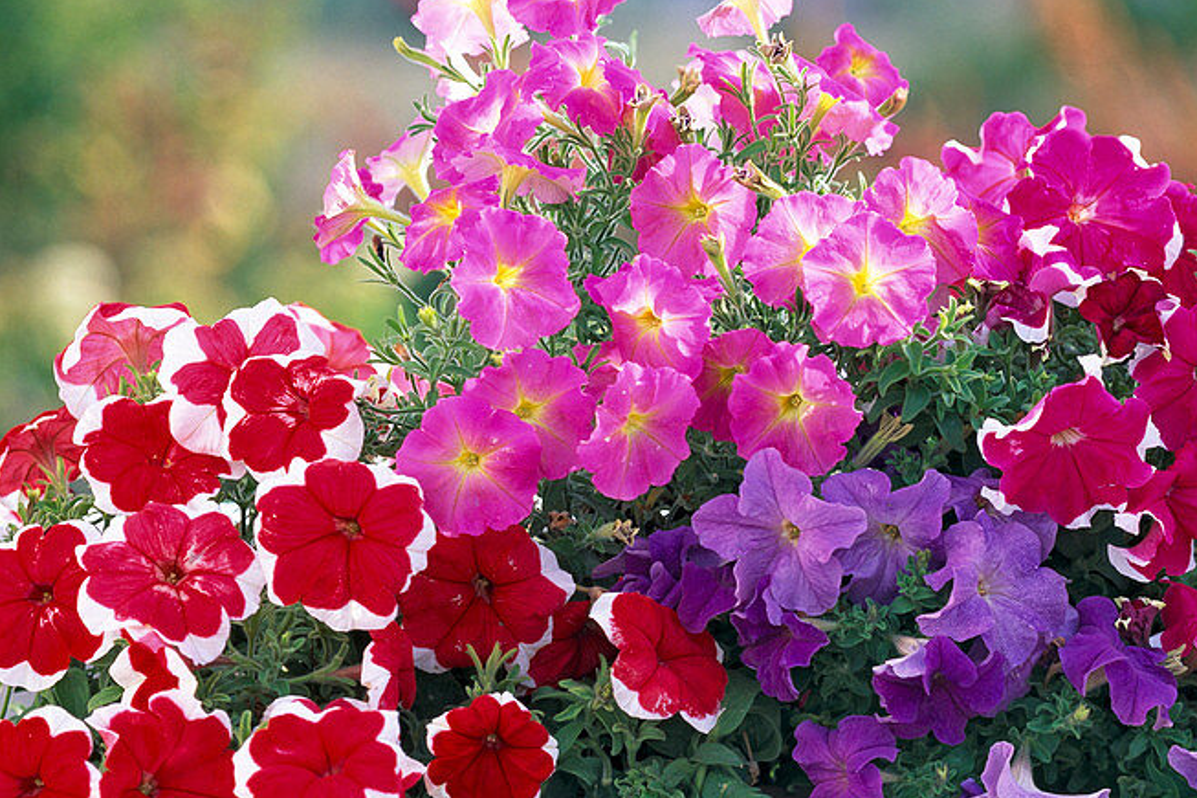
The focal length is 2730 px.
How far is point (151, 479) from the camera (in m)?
1.109
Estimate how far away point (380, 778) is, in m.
1.037
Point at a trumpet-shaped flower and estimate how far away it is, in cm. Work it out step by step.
Position in the image: (512, 277)
Endpoints: (490, 210), (534, 343)
Apparent size = √((534 - 490)² + (343 - 210)²) = 140 px
True size ≈ 5.7 cm
Depth = focal length × true size / apparent size = 2730 × 5.7 / 140 = 111.2 cm
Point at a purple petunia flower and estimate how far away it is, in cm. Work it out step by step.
Position in the image: (779, 538)
Endpoints: (741, 474), (831, 608)
Apparent size = √((831 - 741)² + (608 - 474)²) = 161 px
True size ≈ 6.4 cm
Depth = focal length × true size / apparent size = 2730 × 6.4 / 161 = 108.5 cm
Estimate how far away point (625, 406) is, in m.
1.085
